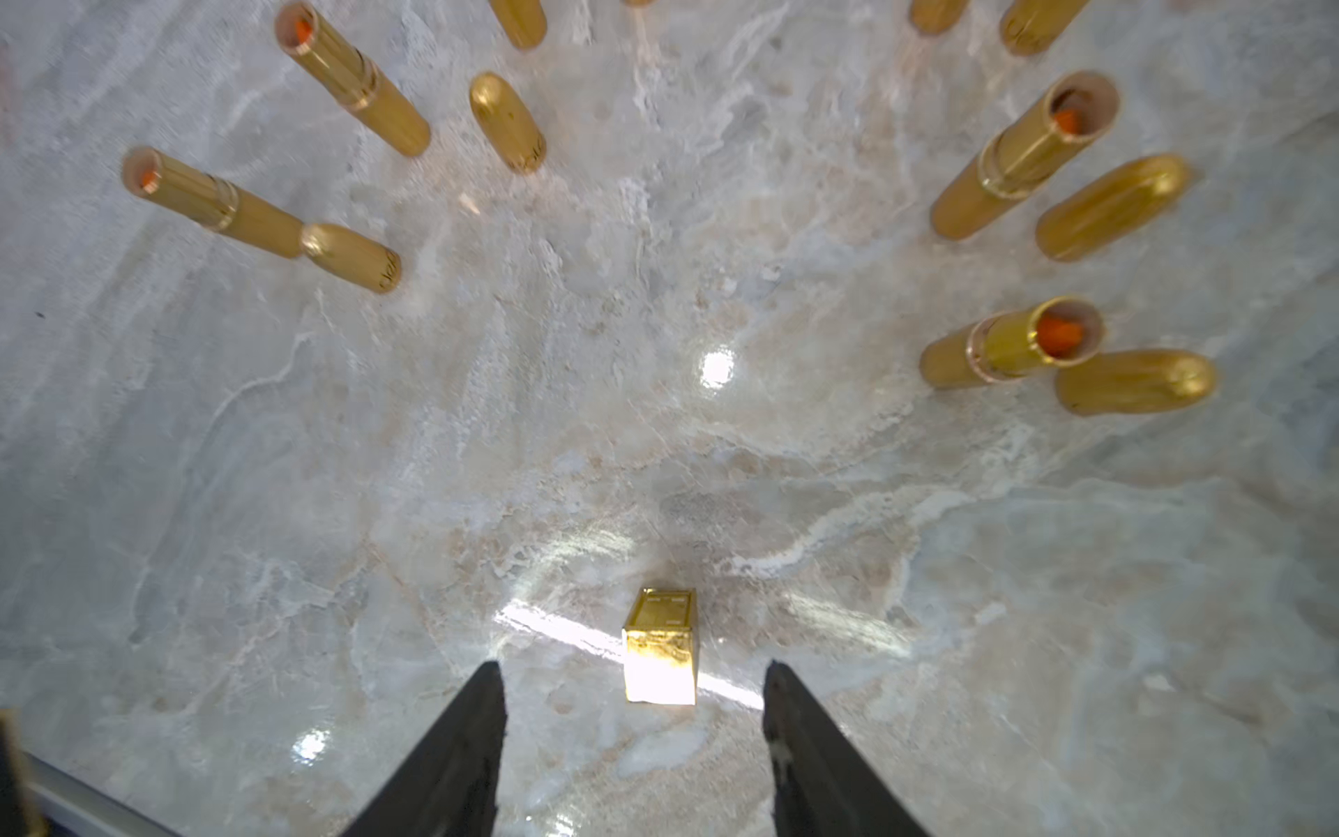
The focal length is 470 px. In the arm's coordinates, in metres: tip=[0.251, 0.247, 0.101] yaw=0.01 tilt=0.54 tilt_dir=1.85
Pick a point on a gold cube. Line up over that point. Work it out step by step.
Gold cube: at (657, 632)
Where the gripper would land: (680, 570)
Gap right in the image ≈ -0.004 m
Gap up in the image ≈ -0.008 m
Image right, in the arm's axes = (cos(yaw), sin(yaw)) = (cos(0.01), sin(0.01)) = (1.000, 0.010)
Image up, in the arm's axes = (-sin(yaw), cos(yaw)) = (-0.010, 1.000)
Move = gap right · image right + gap up · image up = -0.004 · (1.000, 0.010) + (-0.008) · (-0.010, 1.000) = (-0.004, -0.008) m
New position = tip + move = (0.251, 0.247) + (-0.004, -0.008) = (0.247, 0.239) m
Distance to move = √((-0.004)² + (-0.008)²) = 0.009 m
Lined up already (within 0.02 m)? 0.009 < 0.02, so yes
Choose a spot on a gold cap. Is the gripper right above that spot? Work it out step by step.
Gold cap: at (1137, 190)
Where the gripper would land: (680, 570)
Gap right in the image ≈ 0.133 m
Gap up in the image ≈ 0.114 m
Image right, in the arm's axes = (cos(yaw), sin(yaw)) = (cos(0.01), sin(0.01)) = (1.000, 0.010)
Image up, in the arm's axes = (-sin(yaw), cos(yaw)) = (-0.010, 1.000)
Move = gap right · image right + gap up · image up = 0.133 · (1.000, 0.010) + 0.114 · (-0.010, 1.000) = (0.132, 0.115) m
New position = tip + move = (0.251, 0.247) + (0.132, 0.115) = (0.383, 0.362) m
Distance to move = √(0.132² + 0.115²) = 0.175 m
Lined up (within 0.02 m)? 0.175 ≥ 0.02, so no
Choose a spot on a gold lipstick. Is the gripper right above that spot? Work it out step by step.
Gold lipstick: at (337, 65)
Where the gripper would land: (680, 570)
Gap right in the image ≈ -0.112 m
Gap up in the image ≈ 0.166 m
Image right, in the arm's axes = (cos(yaw), sin(yaw)) = (cos(0.01), sin(0.01)) = (1.000, 0.010)
Image up, in the arm's axes = (-sin(yaw), cos(yaw)) = (-0.010, 1.000)
Move = gap right · image right + gap up · image up = -0.112 · (1.000, 0.010) + 0.166 · (-0.010, 1.000) = (-0.114, 0.165) m
New position = tip + move = (0.251, 0.247) + (-0.114, 0.165) = (0.137, 0.412) m
Distance to move = √((-0.114)² + 0.165²) = 0.201 m
Lined up (within 0.02 m)? 0.201 ≥ 0.02, so no
